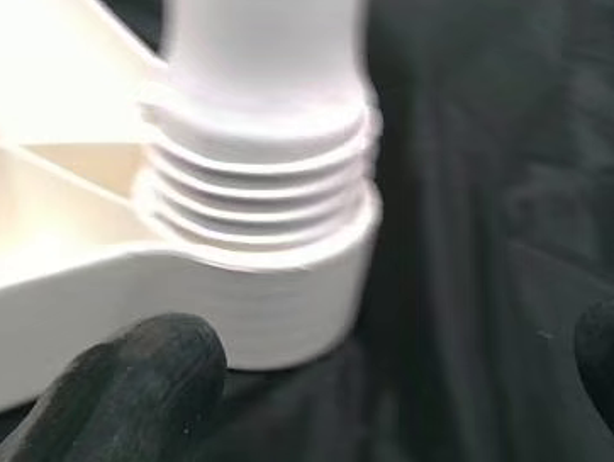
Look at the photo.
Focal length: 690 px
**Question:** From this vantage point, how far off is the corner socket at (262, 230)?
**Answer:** About 14.5 cm.

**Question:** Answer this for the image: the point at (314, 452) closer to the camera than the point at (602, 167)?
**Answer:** Yes.

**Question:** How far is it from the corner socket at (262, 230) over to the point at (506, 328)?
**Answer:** About 8.2 cm.

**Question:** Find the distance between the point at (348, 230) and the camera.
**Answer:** About 15.8 cm.

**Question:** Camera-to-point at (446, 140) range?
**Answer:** About 27.2 cm.

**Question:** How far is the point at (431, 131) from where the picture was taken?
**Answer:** About 27.6 cm.

